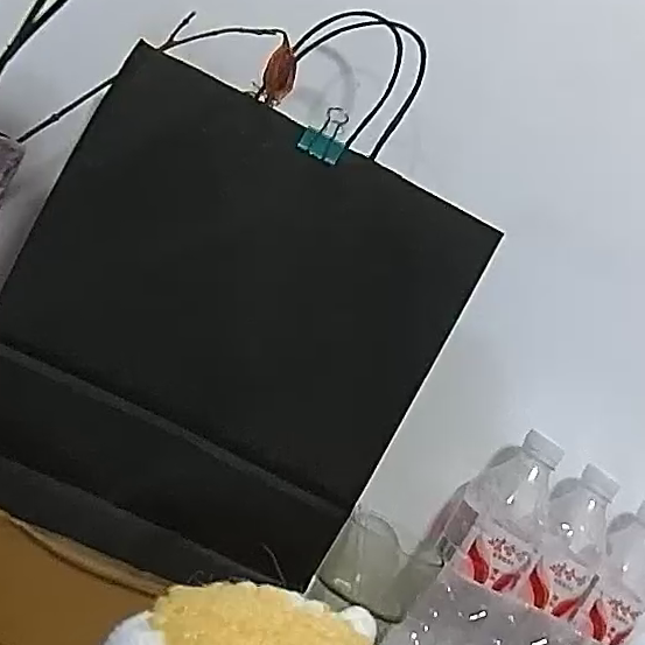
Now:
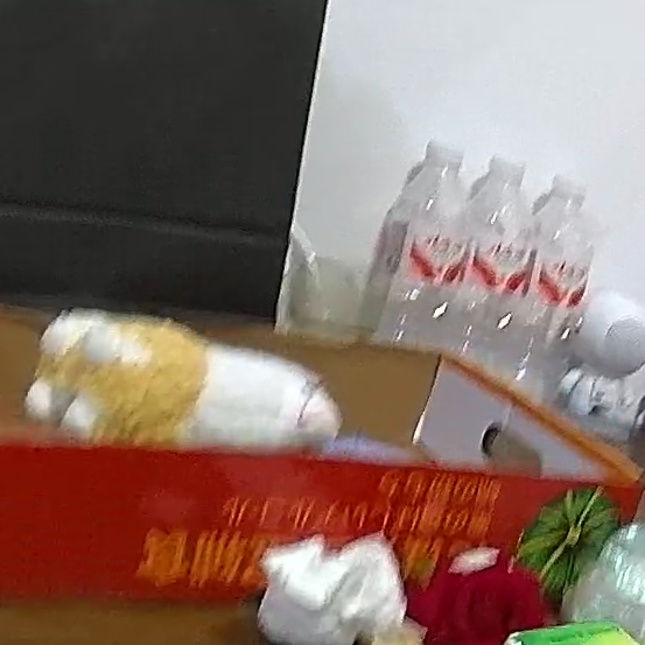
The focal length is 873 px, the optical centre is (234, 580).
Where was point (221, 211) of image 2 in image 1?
[289, 454]
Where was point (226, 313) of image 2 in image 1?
[254, 570]
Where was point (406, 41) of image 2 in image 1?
[546, 309]
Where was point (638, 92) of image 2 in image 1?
out of view
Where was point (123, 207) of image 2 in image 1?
[182, 414]
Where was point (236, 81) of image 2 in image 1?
[357, 313]
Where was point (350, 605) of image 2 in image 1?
out of view
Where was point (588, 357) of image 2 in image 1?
out of view
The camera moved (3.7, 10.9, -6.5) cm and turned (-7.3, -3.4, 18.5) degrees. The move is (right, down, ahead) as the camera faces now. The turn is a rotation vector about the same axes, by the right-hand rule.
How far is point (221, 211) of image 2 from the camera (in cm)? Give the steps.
Same point in image 1: (289, 454)
Lens distortion: too large to triangulate
Estimated depth ≈ 58.0 cm
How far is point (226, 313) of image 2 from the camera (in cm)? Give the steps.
Same point in image 1: (254, 570)
Lens distortion: too large to triangulate
Estimated depth ≈ 61.5 cm
